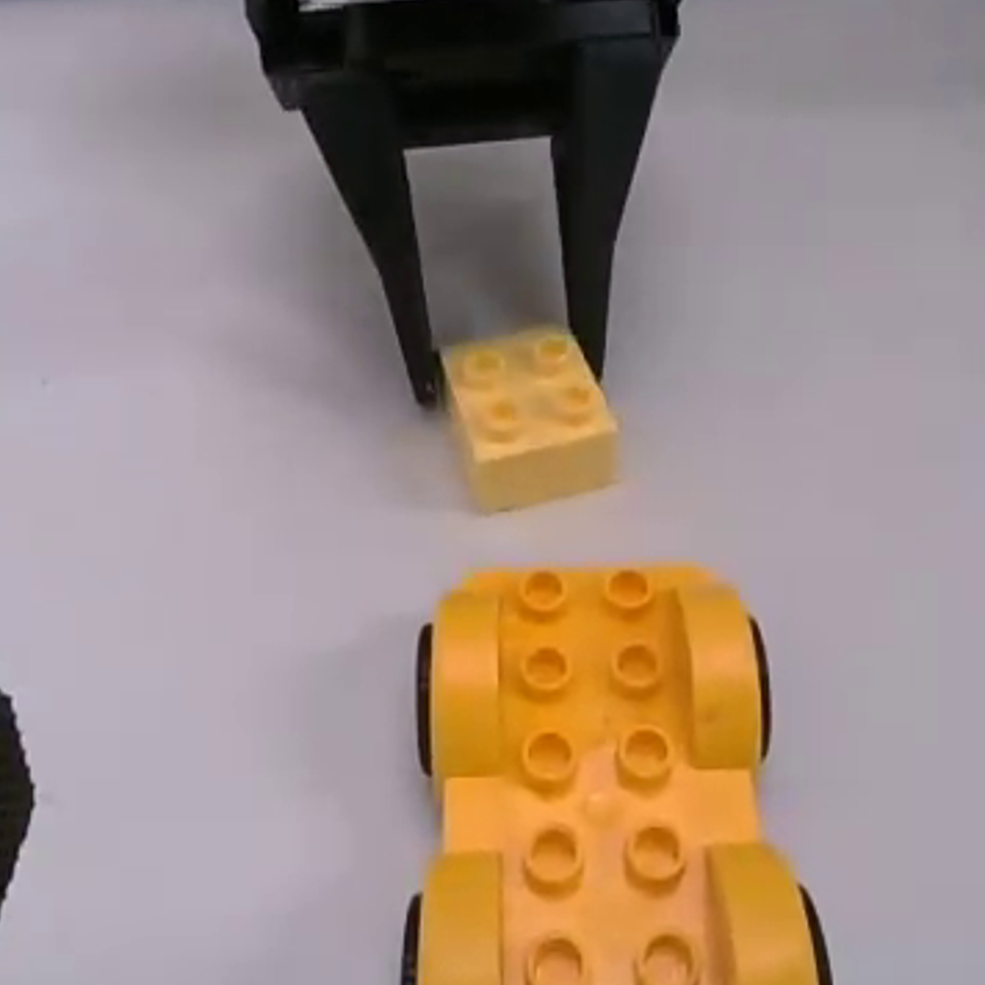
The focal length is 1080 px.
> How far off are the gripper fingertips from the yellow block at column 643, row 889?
8.6 cm
